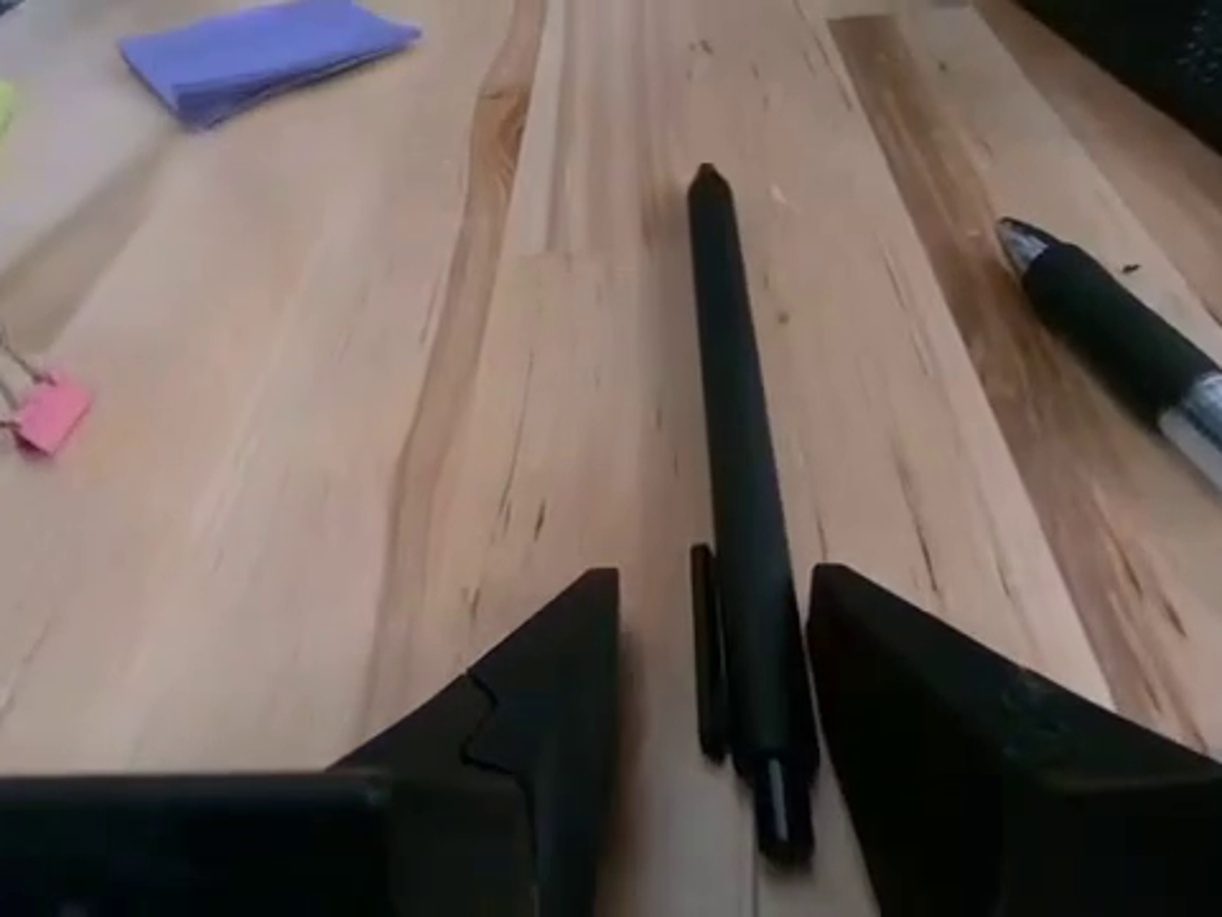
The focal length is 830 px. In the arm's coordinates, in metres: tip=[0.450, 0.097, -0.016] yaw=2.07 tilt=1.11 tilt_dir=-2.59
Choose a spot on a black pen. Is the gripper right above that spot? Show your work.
Black pen: at (744, 533)
Spot straight below the gripper: (734, 599)
Error right in the image ≈ 0.003 m
Error up in the image ≈ 0.009 m
Image right, in the arm's axes = (cos(yaw), sin(yaw)) = (cos(2.07), sin(2.07)) = (-0.479, 0.878)
Image up, in the arm's axes = (-sin(yaw), cos(yaw)) = (-0.878, -0.479)
Move = error right · image right + error up · image up = 0.003 · (-0.479, 0.878) + 0.009 · (-0.878, -0.479) = (-0.009, -0.002) m
Target = tip + move = (0.450, 0.097) + (-0.009, -0.002) = (0.441, 0.095) m
Distance to move = √((-0.009)² + (-0.002)²) = 0.009 m
Lined up (within 0.02 m)? 0.009 < 0.02, so yes
